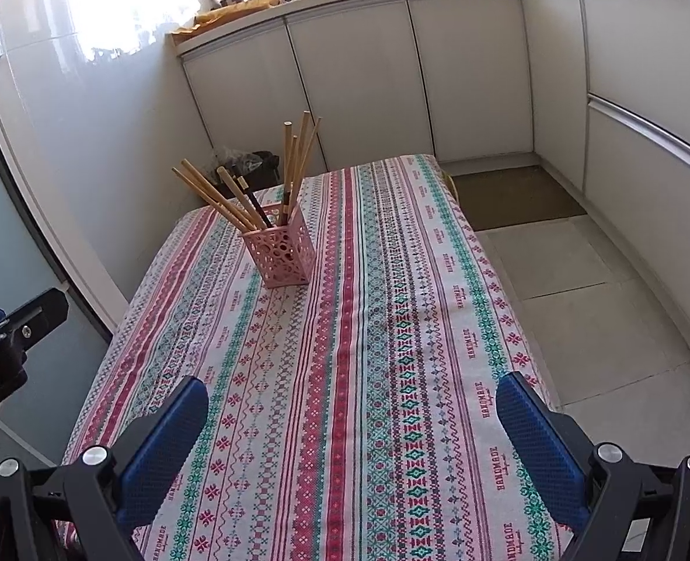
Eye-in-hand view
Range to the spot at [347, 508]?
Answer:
25.7 cm
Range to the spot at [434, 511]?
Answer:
23.6 cm
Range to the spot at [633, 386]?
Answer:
52.5 cm
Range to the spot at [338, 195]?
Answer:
69.4 cm
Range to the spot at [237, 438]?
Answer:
33.6 cm
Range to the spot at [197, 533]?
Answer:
25.4 cm
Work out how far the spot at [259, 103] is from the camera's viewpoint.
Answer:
112.9 cm
